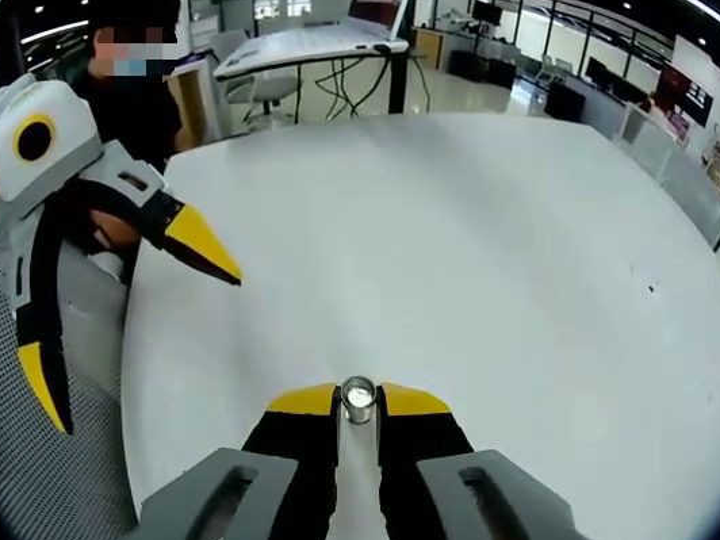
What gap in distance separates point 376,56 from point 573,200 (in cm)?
35.9

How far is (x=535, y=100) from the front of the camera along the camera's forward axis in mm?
3487

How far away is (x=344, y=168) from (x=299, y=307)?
0.682 ft

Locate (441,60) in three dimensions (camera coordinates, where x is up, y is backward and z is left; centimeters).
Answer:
(358.8, -381.7, -146.0)

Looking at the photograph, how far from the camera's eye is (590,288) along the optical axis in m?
0.238

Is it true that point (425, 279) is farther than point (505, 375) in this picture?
Yes

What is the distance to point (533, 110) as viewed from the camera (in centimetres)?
319.1

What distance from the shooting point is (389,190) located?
32.2 cm

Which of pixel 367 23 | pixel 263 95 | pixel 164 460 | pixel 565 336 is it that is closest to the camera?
pixel 164 460

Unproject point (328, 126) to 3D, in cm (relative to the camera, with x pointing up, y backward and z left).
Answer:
(24.2, -43.9, 5.2)

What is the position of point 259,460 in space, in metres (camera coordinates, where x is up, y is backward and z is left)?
(-0.046, -0.054, 0.023)

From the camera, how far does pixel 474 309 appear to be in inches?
8.77

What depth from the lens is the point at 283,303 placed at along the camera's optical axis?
221 millimetres

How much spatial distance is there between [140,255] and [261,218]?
149 millimetres

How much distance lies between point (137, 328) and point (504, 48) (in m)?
5.781

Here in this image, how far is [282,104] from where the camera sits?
6.929 feet

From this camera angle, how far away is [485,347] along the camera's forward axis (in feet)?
0.660

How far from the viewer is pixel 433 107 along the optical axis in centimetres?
260.4

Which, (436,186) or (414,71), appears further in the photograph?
(414,71)

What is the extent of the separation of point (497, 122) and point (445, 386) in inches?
22.20

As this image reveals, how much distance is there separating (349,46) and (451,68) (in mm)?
5024

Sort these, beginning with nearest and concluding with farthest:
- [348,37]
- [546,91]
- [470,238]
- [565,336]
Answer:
[565,336]
[470,238]
[348,37]
[546,91]

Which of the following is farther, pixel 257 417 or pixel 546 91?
pixel 546 91
